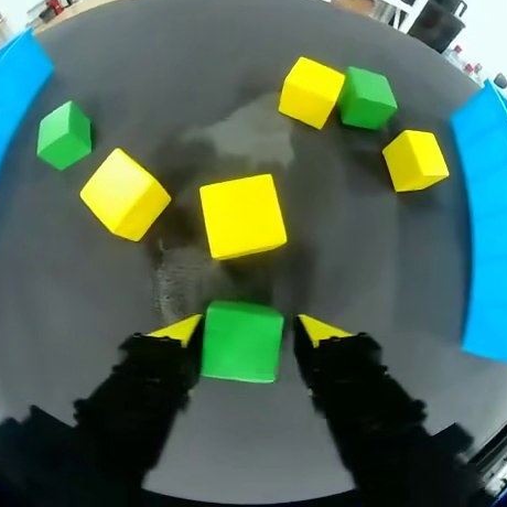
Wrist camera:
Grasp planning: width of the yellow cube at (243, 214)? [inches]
1.2 in
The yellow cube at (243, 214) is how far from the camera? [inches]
3.4 in
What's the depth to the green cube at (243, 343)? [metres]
0.086 m
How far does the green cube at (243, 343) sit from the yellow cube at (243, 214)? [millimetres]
51 mm
